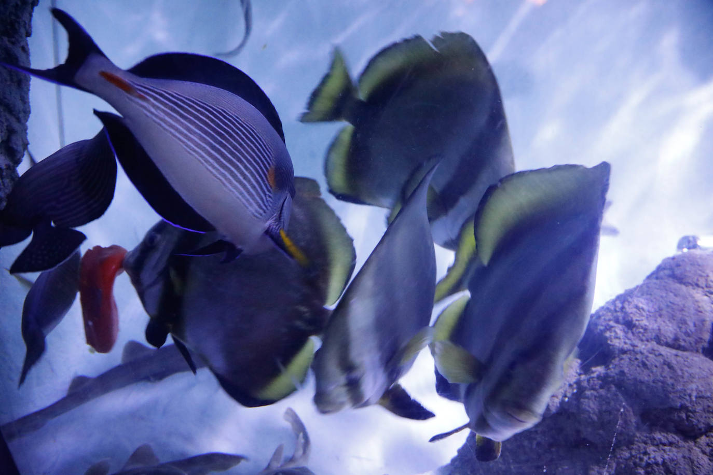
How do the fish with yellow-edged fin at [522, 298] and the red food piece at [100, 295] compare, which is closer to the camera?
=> fish with yellow-edged fin
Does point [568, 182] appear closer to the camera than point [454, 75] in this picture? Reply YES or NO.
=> YES
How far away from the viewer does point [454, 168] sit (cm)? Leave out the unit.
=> 43.2
